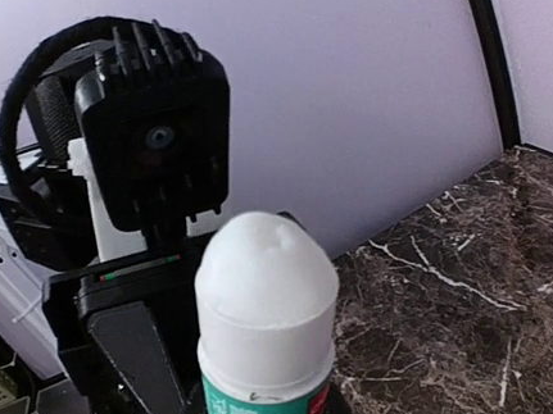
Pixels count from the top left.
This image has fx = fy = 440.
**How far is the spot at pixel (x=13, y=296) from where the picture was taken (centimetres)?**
40.1cm, roughly.

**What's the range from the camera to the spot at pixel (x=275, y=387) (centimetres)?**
Looks like 6.3cm.

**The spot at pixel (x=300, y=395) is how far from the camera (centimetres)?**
Depth: 6.5cm.

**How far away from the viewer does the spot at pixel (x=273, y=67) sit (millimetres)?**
It's about 605mm away.

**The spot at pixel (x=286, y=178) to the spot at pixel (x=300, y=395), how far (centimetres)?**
Somewhere around 61.1cm.

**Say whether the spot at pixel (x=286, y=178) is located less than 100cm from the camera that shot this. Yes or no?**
yes

